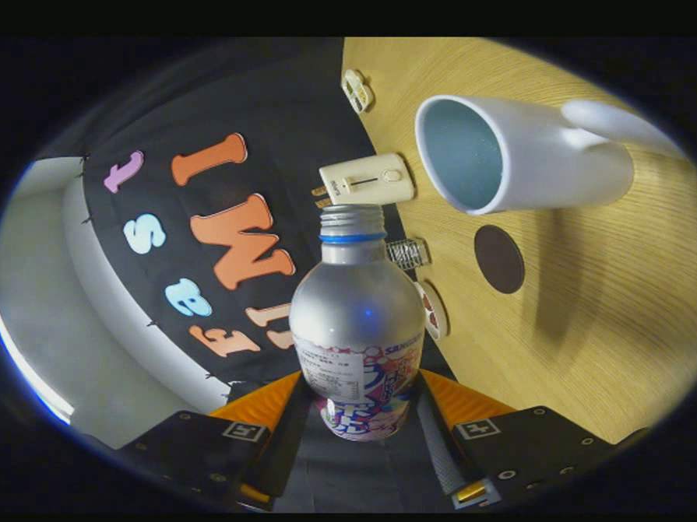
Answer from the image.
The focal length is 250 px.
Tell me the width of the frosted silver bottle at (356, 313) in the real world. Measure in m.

0.058

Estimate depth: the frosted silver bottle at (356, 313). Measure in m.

0.096

